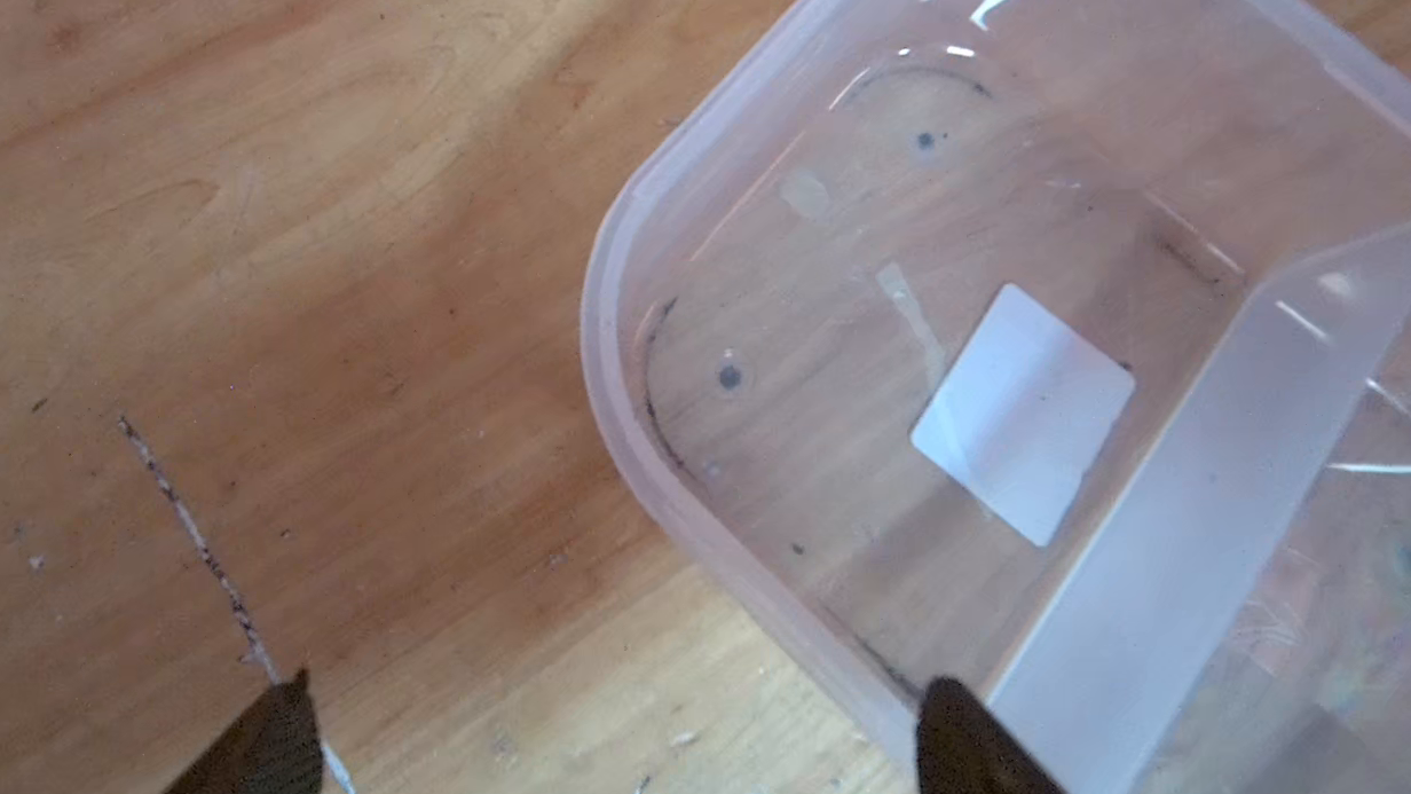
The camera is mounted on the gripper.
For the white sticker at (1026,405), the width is 3.6 centimetres.
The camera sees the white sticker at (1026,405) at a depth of 17.3 centimetres.
